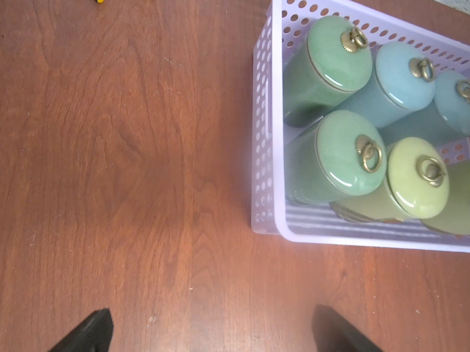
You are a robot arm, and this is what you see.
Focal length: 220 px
**If the camera swivels sideways, in which direction, right or left, does the basket @ [310, 224] get centred before it is lost?**
Right

**If the gripper pushed the yellow-green canister @ [410, 195] sideways away from itself, which way would the yellow-green canister @ [410, 195] slide, right or left, from the camera's view?**
Right

**Which vertical rule-of-thirds line is the basket @ [310, 224] farther from: left or right?**
Left

**As a diptych made by cutting this image in two, which panel omits the yellow-green canister @ [410, 195], left or right?**
Left

